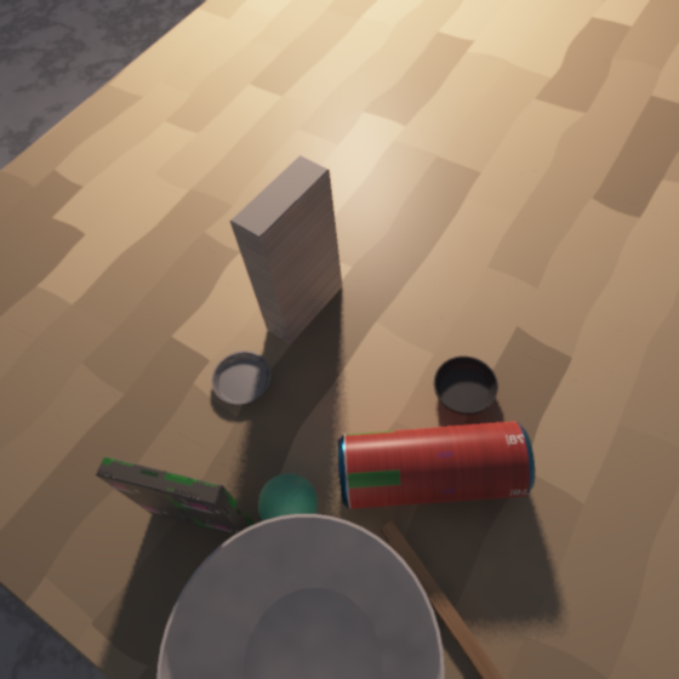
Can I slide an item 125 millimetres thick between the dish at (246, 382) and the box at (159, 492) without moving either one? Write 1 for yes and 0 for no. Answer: 0
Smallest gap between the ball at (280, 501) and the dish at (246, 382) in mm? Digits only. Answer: 75
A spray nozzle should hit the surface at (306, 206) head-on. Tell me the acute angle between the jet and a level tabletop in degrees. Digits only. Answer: 0
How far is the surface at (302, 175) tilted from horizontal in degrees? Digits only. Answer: 0
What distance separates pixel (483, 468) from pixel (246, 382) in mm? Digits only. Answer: 209
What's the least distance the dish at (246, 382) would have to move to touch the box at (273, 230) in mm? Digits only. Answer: 25
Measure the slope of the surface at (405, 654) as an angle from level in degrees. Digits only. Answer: 53
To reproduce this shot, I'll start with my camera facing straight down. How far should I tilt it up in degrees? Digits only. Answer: 31
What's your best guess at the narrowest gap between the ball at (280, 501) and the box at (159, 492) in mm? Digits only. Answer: 8
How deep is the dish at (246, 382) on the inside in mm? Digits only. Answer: 6
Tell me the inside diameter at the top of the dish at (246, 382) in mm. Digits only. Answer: 47
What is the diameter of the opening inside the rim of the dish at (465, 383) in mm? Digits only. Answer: 48
